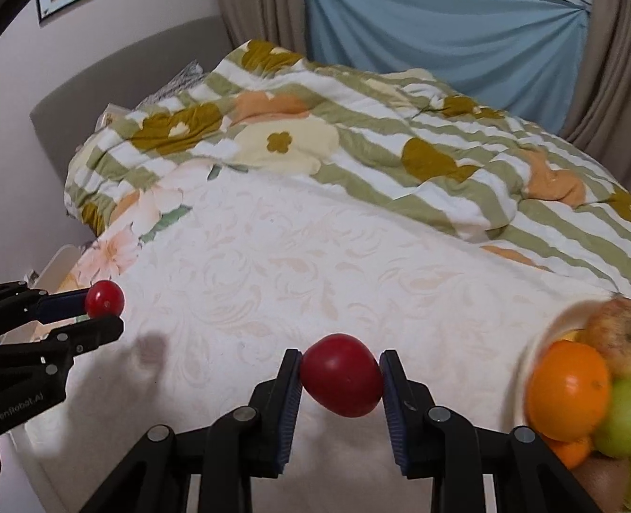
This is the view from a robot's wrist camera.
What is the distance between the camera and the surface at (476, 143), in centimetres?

The surface at (476, 143) sits about 67.1cm away.

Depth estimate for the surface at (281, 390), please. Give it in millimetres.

Depth: 86mm.

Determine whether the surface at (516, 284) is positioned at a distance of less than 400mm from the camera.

Yes.

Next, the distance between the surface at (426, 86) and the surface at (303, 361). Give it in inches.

It comes to 42.7in.

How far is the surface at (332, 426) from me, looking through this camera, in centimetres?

15.8cm, roughly.

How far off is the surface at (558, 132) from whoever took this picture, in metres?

0.894m, roughly.

